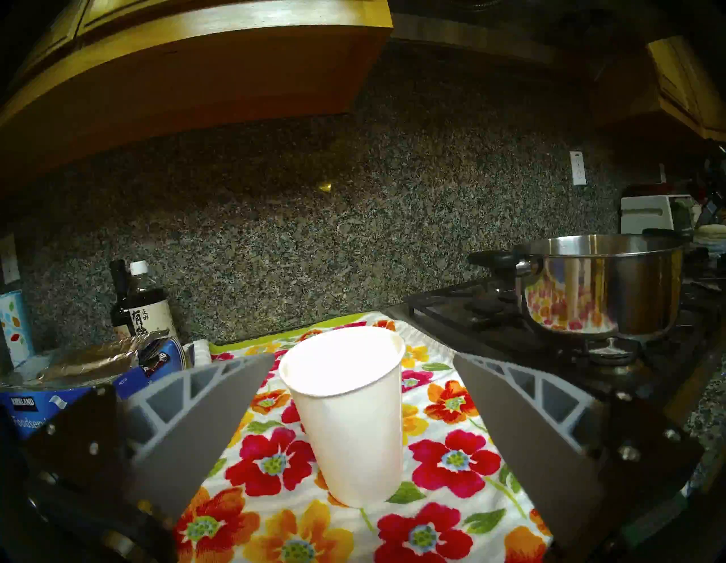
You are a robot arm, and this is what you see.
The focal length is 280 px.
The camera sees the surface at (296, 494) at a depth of 7 inches.
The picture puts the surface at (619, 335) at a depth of 9 inches.
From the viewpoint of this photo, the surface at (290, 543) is 6 inches away.
